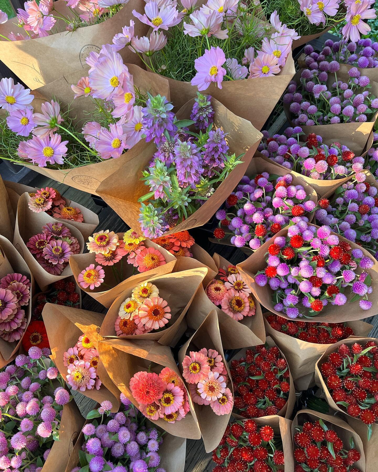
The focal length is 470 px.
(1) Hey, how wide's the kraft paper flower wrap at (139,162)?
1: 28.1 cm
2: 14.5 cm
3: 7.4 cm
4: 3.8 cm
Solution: 1
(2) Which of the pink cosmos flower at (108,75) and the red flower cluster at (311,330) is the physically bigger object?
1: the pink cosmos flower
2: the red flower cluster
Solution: 2
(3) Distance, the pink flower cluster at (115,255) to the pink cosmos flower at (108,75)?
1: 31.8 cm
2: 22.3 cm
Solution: 1
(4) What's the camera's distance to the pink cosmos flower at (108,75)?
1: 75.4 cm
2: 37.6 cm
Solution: 1
